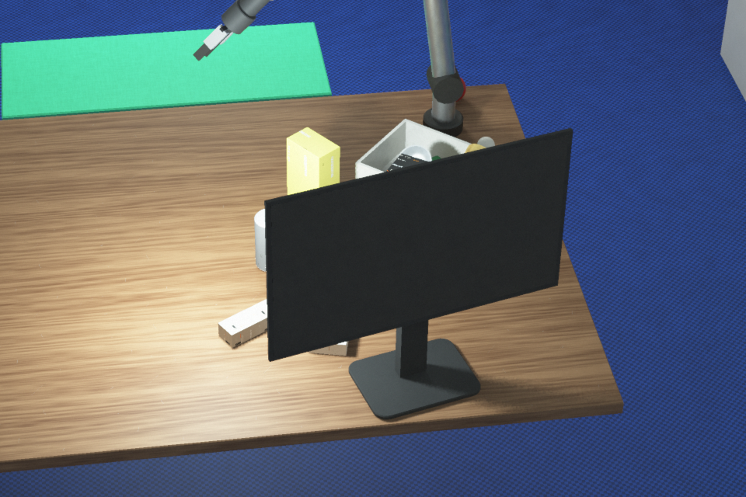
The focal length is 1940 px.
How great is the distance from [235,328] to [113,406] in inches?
11.41

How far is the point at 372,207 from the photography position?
11.190 ft

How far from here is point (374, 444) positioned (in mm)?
4731

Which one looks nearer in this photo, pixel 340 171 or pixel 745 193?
pixel 340 171

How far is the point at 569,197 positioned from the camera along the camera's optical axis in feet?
18.14

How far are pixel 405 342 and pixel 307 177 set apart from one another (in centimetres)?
56.3

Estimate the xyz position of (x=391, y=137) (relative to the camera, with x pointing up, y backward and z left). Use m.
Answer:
(0.242, -4.237, -0.040)

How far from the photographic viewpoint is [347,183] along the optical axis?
132.12 inches

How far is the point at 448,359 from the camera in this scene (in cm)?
375.4

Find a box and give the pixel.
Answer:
[311, 161]

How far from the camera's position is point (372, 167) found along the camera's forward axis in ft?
13.81

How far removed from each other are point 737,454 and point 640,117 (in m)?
1.44

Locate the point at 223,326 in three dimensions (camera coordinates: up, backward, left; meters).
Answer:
(-0.152, -3.783, 0.292)

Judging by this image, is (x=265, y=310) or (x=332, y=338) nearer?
(x=332, y=338)

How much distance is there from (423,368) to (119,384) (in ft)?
1.91

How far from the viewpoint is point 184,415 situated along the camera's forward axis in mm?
3636

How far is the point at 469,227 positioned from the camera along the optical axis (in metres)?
3.53

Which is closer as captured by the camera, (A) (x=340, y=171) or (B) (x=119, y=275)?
(B) (x=119, y=275)
